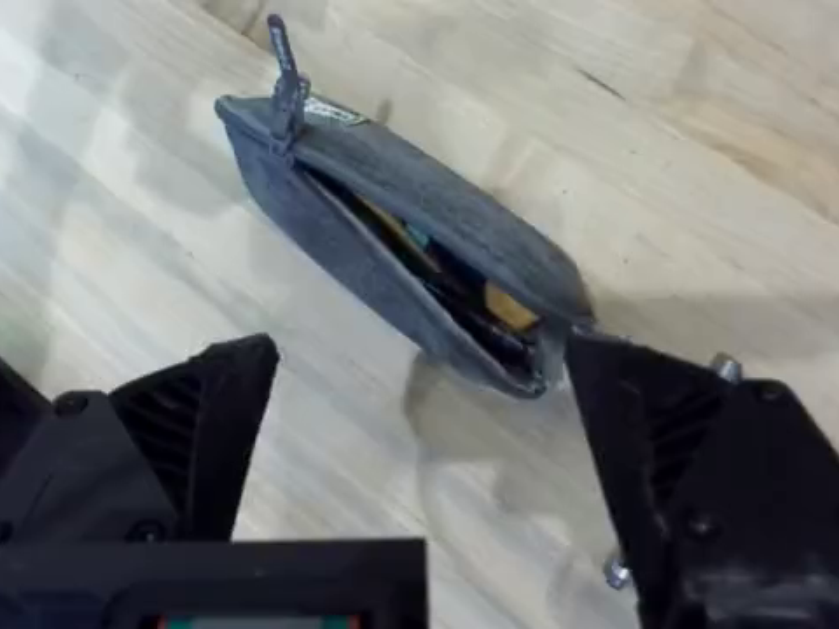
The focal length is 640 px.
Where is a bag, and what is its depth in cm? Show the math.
Position in the image: (472, 315)
Opposite edges: (342, 282), (439, 165)
Apparent span = √((439 - 342)² + (282 - 165)²) = 152 px
Actual span ≈ 8.0 cm
Depth = focal length · actual span / apparent span = 640 · 8.0 / 152 = 33.7 cm
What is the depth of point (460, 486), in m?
0.39
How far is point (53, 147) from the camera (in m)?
0.45
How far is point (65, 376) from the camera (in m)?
0.45
